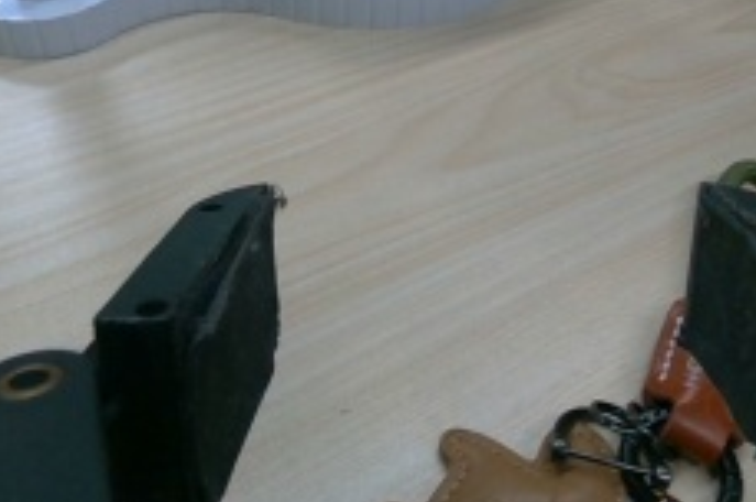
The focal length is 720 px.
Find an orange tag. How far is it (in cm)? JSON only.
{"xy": [701, 430], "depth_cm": 15.3}
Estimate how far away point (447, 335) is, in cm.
17.9
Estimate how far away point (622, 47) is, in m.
0.288
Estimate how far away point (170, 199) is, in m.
0.206
